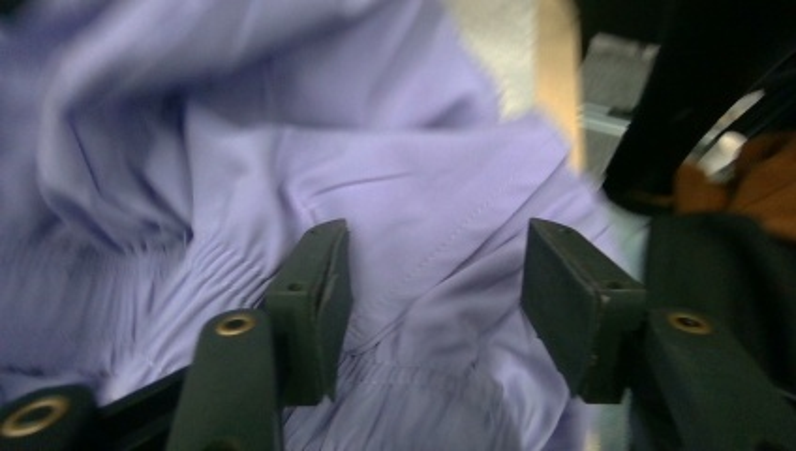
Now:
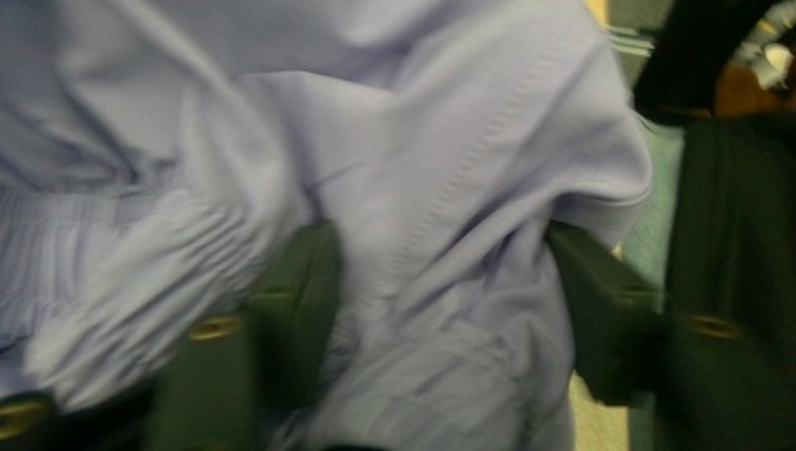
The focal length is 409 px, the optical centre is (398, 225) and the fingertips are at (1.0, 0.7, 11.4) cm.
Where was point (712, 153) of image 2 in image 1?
[669, 248]
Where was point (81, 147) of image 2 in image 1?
[156, 222]
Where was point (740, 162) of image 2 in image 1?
[692, 258]
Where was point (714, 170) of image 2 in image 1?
[671, 263]
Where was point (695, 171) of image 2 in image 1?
[656, 264]
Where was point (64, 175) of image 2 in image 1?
[142, 241]
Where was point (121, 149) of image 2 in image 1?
[182, 219]
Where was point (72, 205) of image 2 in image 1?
[146, 263]
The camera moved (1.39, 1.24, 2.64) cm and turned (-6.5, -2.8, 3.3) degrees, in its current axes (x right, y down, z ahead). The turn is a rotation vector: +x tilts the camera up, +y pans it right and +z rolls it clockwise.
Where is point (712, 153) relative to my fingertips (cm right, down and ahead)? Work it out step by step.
In image 1: (669, 248)
Lens distortion: small
Corrected for the turn = (669, 248) rotated by (6.5, 2.8, -3.3) degrees = (699, 185)
Shift in y = 185 - 153 = 32 px
Pixels from centre = 185 - 225 = -40 px
Depth = (focal length · move down - pixels from centre · move ahead) / shift = (409 · 1.24 - (-40) · 2.64) / 32 = (507.16 - (-105.6)) / 32 = 612.76 / 32 = 19.1 cm
Right of the camera ≈ 14.8 cm
Down from the camera ≈ -3.5 cm
Offset = (right, down, depth) - fingertips = (14.8, -3.5, 19.1) - (1.0, 0.7, 11.4) = (13.8, -4.2, 7.7) cm
Between the fingers? no
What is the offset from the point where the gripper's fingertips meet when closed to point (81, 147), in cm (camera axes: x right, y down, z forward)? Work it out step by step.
In image 1: (156, 222)
Lens distortion: small
Corrected for the turn = (156, 222) rotated by (6.5, 2.8, -3.3) degrees = (180, 189)
Shift in x = 180 - 81 = 99 px
Pixels from centre = 180 - 398 = -218 px
Depth = (focal length · move right - pixels from centre · move ahead) / shift = (409 · 1.39 - (-218) · 2.64) / 99 = (568.51 - (-575.52)) / 99 = 1144.03 / 99 = 11.6 cm
Right of the camera = (x - centre x) · depth / focal length = (81 - 398) · 11.6 / 409 = -9.0 cm
Down from the camera = (y - centre y) · depth / focal length = (147 - 225) · 11.6 / 409 = -2.2 cm
Offset = (right, down, depth) - fingertips = (-9.0, -2.2, 11.6) - (1.0, 0.7, 11.4) = (-10.0, -2.9, 0.2) cm
Between the fingers? no
